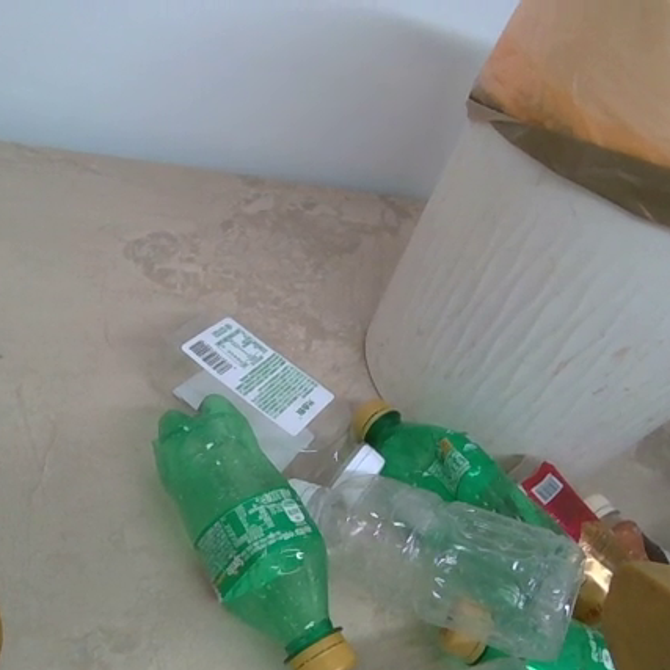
From the wrist cam's point of view, where is the yellow cap near (x=325, y=659) relative to the gripper's aim, horizontally and vertically? Tell me briefly.
Answer: 1.5 centimetres to the right and 17.1 centimetres down, roughly.
Fingertips to the green bottle near (x=253, y=532): how far? Tell me briefly.
Answer: Estimated at 20.7 centimetres.
Would the hand remain short of the yellow cap near (x=325, y=659) following a 5 centimetres forward move along its axis? Yes or no?
Answer: yes
